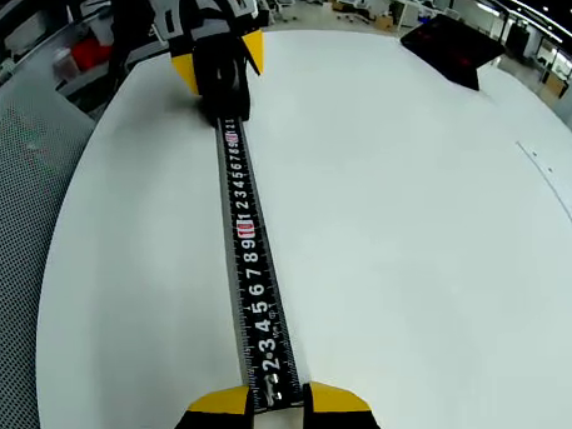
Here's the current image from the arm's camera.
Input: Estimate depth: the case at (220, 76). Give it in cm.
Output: It's about 21.8 cm away.
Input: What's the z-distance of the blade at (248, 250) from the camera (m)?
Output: The depth is 0.152 m.
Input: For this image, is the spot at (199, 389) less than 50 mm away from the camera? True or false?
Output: False
